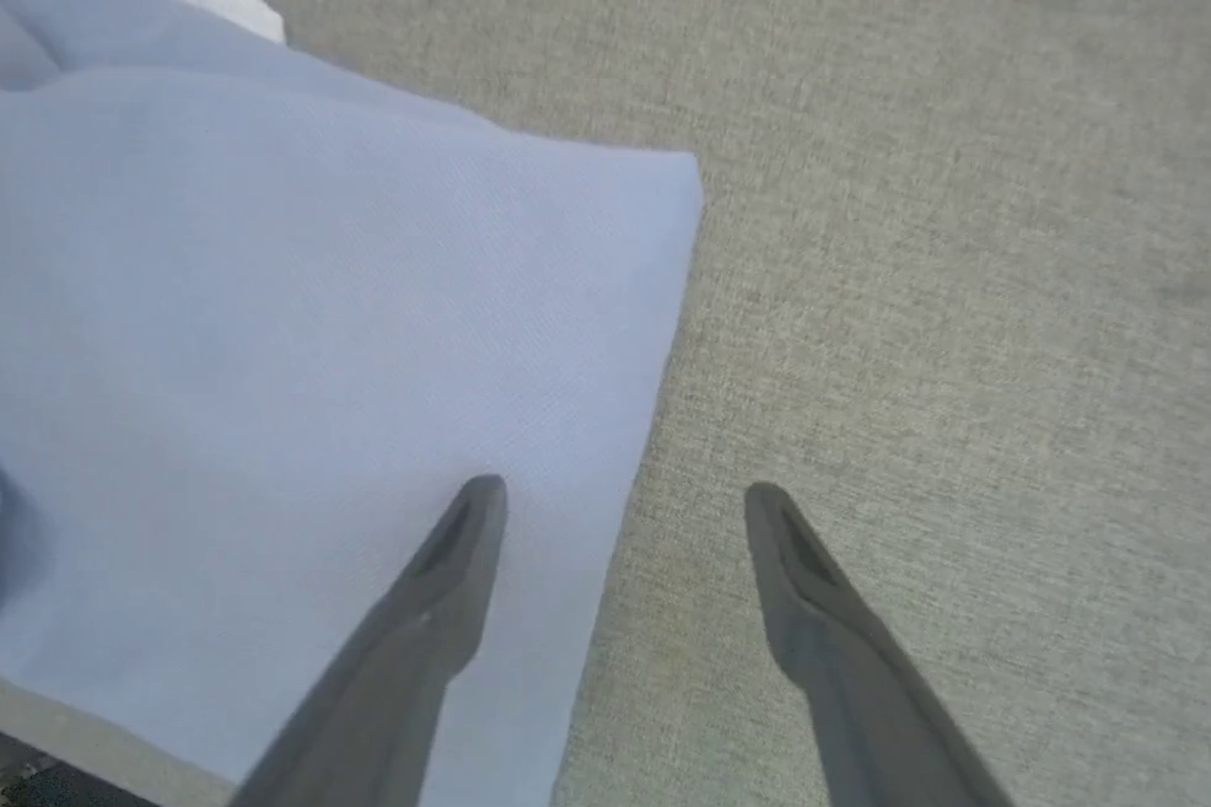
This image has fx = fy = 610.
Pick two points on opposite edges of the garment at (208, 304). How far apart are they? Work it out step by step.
True size ≈ 16.2 cm
Endpoints: (99, 715), (277, 46)
Size in the image = √((277 − 99)² + (715 − 46)²) = 692 px
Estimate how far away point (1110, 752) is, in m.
0.135
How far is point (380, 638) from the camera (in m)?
0.074
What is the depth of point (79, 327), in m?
0.129
